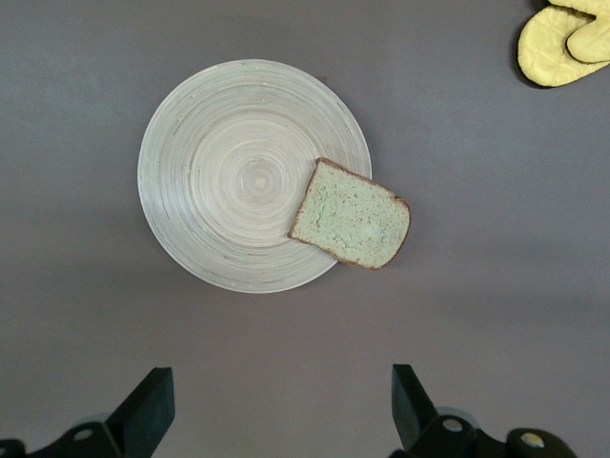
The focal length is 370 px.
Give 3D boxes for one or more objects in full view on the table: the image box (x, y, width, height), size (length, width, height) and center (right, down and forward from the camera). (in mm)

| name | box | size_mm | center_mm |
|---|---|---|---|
| round white plate | [138, 60, 233, 233] | [296, 282, 32] | [-75, -67, 502] |

